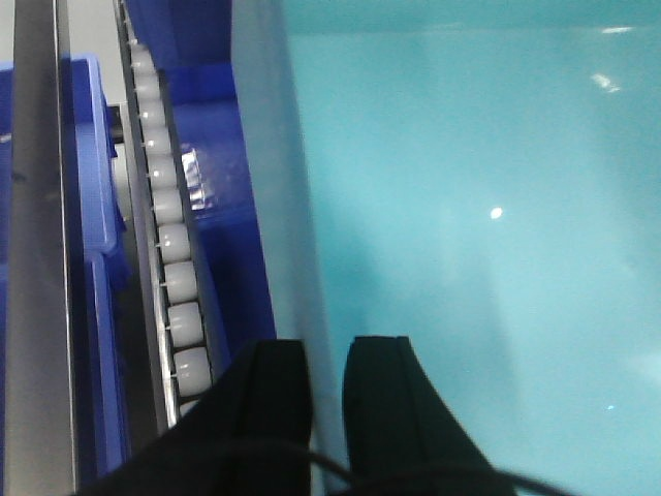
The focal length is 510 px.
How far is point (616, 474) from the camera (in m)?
0.206
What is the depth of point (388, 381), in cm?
9.0
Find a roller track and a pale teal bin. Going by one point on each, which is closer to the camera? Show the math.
Roller track: pixel (169, 269), depth ≈ 42.0 cm
Pale teal bin: pixel (465, 258), depth ≈ 21.6 cm
Depths: 21.6 < 42.0
Closer: pale teal bin
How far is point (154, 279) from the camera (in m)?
0.418
